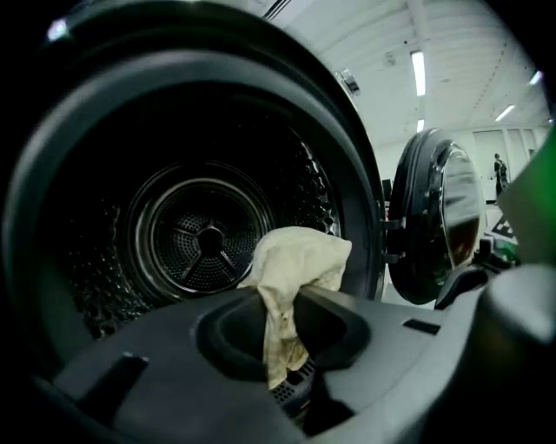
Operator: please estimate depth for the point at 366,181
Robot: about 6.6 inches
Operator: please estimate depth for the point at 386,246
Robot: about 8.6 inches
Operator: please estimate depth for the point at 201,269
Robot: about 17.0 inches
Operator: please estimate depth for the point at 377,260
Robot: about 8.3 inches
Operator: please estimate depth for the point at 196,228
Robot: about 16.9 inches
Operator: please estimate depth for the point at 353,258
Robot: about 9.7 inches
